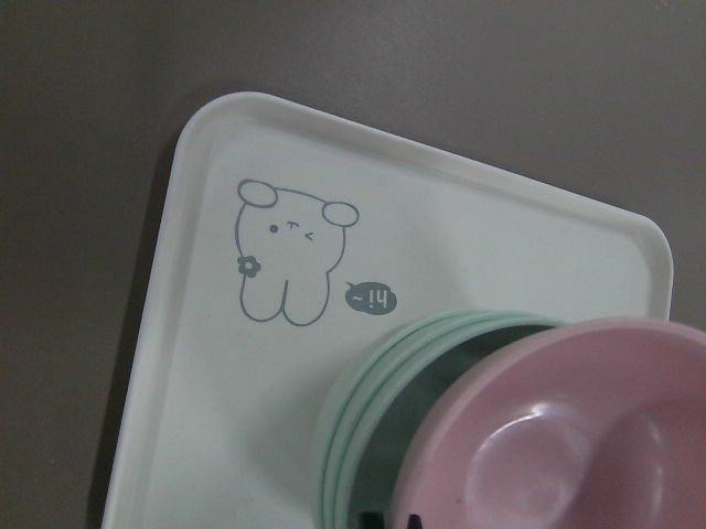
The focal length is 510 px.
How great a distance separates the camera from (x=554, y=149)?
1.004 feet

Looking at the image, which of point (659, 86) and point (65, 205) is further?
point (659, 86)

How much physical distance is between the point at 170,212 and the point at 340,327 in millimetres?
94

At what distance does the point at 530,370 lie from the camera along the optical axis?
0.18 metres

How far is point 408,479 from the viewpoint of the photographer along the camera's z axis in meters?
0.15

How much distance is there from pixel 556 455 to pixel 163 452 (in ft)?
0.53

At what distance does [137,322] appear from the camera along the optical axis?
21.5cm

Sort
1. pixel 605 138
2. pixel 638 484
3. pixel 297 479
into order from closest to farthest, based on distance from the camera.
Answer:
pixel 638 484
pixel 297 479
pixel 605 138

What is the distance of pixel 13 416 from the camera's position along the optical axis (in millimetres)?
197

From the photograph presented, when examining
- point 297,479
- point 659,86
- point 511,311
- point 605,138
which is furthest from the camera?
point 659,86

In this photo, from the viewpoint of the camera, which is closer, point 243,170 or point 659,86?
point 243,170

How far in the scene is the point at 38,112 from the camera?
202 mm

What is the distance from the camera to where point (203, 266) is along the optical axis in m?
0.22

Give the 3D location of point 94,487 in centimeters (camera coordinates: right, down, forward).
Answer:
(-10.5, 9.0, 20.8)

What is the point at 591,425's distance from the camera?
205 millimetres

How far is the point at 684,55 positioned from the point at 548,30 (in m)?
0.12

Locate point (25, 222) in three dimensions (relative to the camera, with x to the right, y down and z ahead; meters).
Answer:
(-0.128, -0.018, 0.200)

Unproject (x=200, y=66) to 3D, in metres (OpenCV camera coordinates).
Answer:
(-0.068, -0.089, 0.227)

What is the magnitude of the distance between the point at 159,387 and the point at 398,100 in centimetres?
18.0

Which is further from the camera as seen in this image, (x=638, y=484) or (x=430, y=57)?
(x=430, y=57)

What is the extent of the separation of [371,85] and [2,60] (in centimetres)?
15.8

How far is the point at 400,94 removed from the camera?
0.871 feet

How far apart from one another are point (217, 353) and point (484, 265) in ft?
0.49
